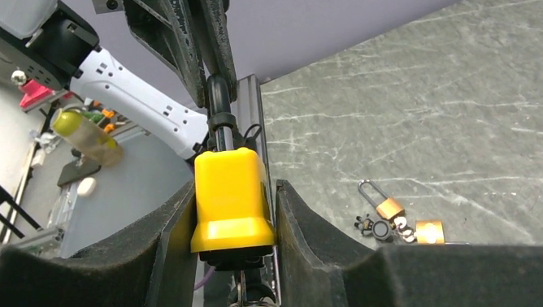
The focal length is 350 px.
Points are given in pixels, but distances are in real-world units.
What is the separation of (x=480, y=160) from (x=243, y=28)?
19.40 inches

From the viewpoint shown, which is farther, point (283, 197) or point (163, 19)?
point (163, 19)

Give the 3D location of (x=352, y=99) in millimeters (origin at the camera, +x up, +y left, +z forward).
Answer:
(100, -148, 657)

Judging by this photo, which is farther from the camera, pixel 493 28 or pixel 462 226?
pixel 493 28

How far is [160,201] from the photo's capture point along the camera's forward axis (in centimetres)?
71.6

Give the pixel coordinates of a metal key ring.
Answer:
(250,303)

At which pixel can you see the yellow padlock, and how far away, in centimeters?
(231,198), 12.1 centimeters

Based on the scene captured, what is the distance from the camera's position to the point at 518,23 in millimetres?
598

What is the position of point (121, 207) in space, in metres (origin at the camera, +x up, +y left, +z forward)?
(-0.118, 0.328, 0.754)

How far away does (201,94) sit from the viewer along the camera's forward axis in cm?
15.2

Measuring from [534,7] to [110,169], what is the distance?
926 millimetres

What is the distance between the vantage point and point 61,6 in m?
0.428

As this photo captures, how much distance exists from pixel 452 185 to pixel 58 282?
0.527m

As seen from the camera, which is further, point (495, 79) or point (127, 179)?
point (127, 179)

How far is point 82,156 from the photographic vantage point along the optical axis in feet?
3.028

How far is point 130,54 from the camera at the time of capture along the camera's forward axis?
744mm

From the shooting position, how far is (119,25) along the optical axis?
0.686 m

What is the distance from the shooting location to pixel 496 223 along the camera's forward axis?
0.444 meters

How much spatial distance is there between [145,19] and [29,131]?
3.380 m
